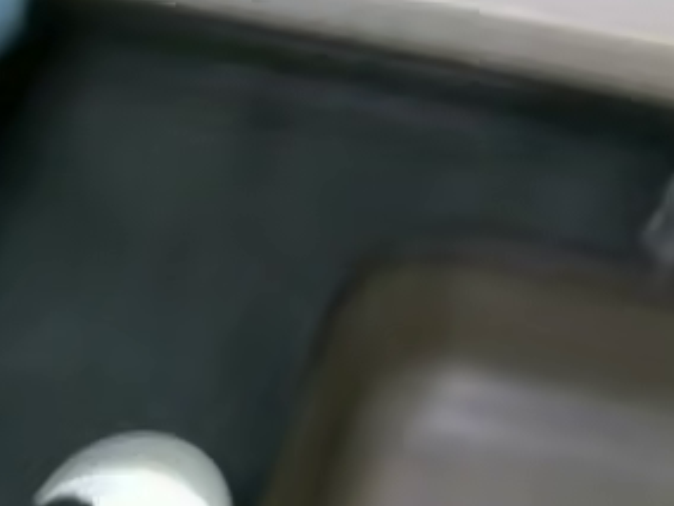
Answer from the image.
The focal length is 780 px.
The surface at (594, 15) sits 51 centimeters from the camera.
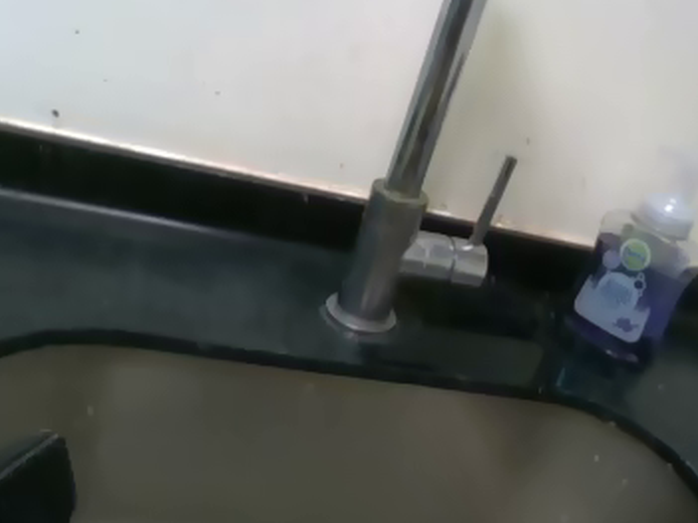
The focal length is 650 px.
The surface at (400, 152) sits 39 centimeters from the camera.
